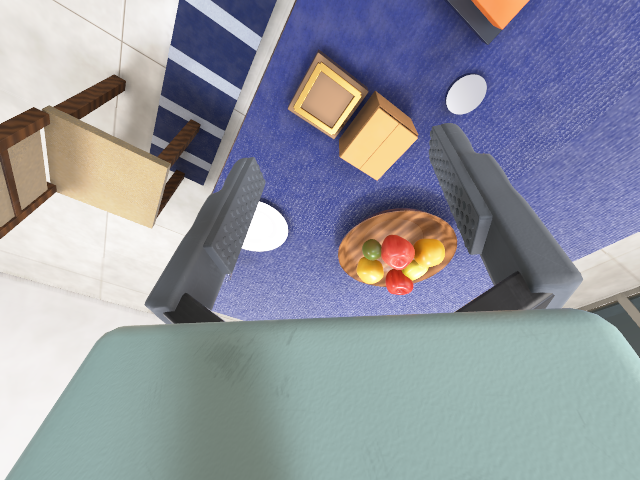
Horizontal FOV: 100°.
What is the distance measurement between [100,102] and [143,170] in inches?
15.88

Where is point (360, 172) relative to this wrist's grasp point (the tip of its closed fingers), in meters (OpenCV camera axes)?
(0.121, -0.179, 0.743)

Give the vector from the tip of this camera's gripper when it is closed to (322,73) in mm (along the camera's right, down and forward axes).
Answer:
(-4, -357, 513)

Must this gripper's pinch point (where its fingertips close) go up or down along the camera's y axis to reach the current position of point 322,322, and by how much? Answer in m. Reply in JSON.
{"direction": "down", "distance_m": 0.053}

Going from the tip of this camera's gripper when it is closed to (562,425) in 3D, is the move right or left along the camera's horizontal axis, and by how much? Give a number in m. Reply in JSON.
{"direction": "right", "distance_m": 0.017}

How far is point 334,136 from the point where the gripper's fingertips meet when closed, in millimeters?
673

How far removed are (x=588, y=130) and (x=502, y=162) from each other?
212 mm

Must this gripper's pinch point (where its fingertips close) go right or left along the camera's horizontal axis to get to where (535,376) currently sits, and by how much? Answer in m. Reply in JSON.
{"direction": "right", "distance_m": 0.016}

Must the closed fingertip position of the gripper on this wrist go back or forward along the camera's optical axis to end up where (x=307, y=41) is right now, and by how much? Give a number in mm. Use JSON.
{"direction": "forward", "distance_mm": 497}

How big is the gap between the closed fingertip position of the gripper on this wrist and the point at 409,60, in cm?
67.9

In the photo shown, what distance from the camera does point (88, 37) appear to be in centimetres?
126.1

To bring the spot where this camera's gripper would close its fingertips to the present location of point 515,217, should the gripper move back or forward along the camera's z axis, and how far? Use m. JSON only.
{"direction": "back", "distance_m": 0.059}

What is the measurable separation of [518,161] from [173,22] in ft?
4.960

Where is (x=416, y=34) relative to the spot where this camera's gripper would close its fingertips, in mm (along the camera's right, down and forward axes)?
(208, -425, 480)

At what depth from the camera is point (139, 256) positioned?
2.447 meters

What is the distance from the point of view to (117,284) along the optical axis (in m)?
2.803

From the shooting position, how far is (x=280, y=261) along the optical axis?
122.2 centimetres

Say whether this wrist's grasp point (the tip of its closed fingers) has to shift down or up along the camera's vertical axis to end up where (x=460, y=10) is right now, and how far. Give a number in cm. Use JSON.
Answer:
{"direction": "up", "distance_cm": 42.8}

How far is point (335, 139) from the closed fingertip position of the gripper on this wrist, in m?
0.715

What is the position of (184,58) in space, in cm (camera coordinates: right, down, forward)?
(-65.0, -87.0, 129.2)
